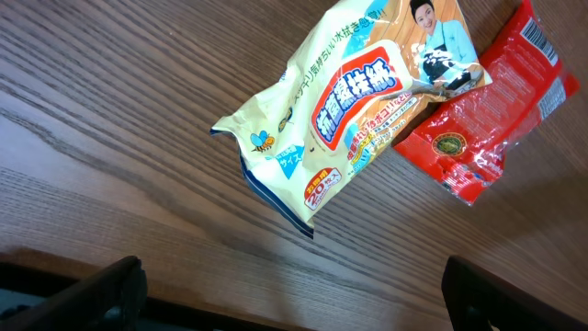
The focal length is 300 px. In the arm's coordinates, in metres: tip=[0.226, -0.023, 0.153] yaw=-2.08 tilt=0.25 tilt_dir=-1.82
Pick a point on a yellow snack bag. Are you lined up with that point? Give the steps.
Yellow snack bag: pixel (384, 59)
Going straight down, the gripper lands at: (250, 147)
Offset right in the picture ≈ 0.098 m
Offset up in the picture ≈ 0.057 m
Picture right, in the arm's axes = (cos(yaw), sin(yaw)) = (cos(-2.08), sin(-2.08)) = (-0.487, -0.873)
Picture up, in the arm's axes = (-sin(yaw), cos(yaw)) = (0.873, -0.487)
Move = offset right · picture right + offset up · picture up = 0.098 · (-0.487, -0.873) + 0.057 · (0.873, -0.487) = (0.002, -0.113) m
New position = tip + move = (0.226, -0.023) + (0.002, -0.113) = (0.228, -0.136) m
Length of the move = √(0.002² + (-0.113)²) = 0.113 m
Lined up (within 0.02 m)? 0.113 ≥ 0.02, so no
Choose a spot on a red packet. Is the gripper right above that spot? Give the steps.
Red packet: pixel (456, 146)
Going straight down, the gripper lands at: (250, 147)
Offset right in the picture ≈ 0.188 m
Offset up in the picture ≈ -0.019 m
Picture right, in the arm's axes = (cos(yaw), sin(yaw)) = (cos(-2.08), sin(-2.08)) = (-0.487, -0.873)
Picture up, in the arm's axes = (-sin(yaw), cos(yaw)) = (0.873, -0.487)
Move = offset right · picture right + offset up · picture up = 0.188 · (-0.487, -0.873) + (-0.019) · (0.873, -0.487) = (-0.108, -0.155) m
New position = tip + move = (0.226, -0.023) + (-0.108, -0.155) = (0.118, -0.178) m
Length of the move = √((-0.108)² + (-0.155)²) = 0.189 m
Lined up (within 0.02 m)? 0.189 ≥ 0.02, so no
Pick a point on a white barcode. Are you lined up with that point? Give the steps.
White barcode: pixel (531, 32)
Going straight down, the gripper lands at: (250, 147)
Offset right in the picture ≈ 0.240 m
Offset up in the picture ≈ 0.078 m
Picture right, in the arm's axes = (cos(yaw), sin(yaw)) = (cos(-2.08), sin(-2.08)) = (-0.487, -0.873)
Picture up, in the arm's axes = (-sin(yaw), cos(yaw)) = (0.873, -0.487)
Move = offset right · picture right + offset up · picture up = 0.240 · (-0.487, -0.873) + 0.078 · (0.873, -0.487) = (-0.049, -0.248) m
New position = tip + move = (0.226, -0.023) + (-0.049, -0.248) = (0.177, -0.271) m
Length of the move = √((-0.049)² + (-0.248)²) = 0.253 m
Lined up (within 0.02 m)? 0.253 ≥ 0.02, so no
